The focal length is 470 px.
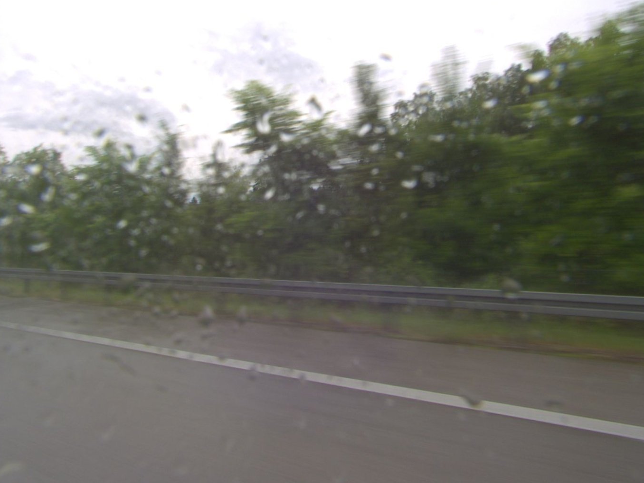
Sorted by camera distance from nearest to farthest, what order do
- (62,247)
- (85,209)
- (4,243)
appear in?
(85,209)
(62,247)
(4,243)

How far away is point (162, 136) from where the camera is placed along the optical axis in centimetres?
1601

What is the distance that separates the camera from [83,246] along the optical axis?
50.3 feet

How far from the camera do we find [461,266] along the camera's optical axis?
10214 millimetres

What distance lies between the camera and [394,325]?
8103 millimetres

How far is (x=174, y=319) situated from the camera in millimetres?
9370

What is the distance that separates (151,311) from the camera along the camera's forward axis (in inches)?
414

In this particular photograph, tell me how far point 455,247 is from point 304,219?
13.6 ft

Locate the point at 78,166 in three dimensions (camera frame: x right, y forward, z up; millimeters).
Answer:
(-8726, 16300, 2575)

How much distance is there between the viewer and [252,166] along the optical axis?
1336 cm

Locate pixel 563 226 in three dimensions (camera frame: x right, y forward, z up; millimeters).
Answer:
(4732, 9407, 277)

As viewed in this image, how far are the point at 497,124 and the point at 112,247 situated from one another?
486 inches

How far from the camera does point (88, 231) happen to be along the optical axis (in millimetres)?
17896

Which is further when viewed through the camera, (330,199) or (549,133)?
(330,199)

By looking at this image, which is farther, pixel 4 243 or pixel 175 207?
pixel 4 243

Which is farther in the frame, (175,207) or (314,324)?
(175,207)

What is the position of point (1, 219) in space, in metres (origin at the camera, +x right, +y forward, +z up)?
(-13.51, 19.06, 0.90)

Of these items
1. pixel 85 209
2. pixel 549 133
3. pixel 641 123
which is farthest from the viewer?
pixel 85 209

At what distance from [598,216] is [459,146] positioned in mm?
3043

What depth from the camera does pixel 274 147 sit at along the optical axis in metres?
13.1

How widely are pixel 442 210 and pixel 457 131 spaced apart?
5.96 feet

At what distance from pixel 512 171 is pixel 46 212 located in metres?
18.4

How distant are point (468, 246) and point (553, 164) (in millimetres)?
2425
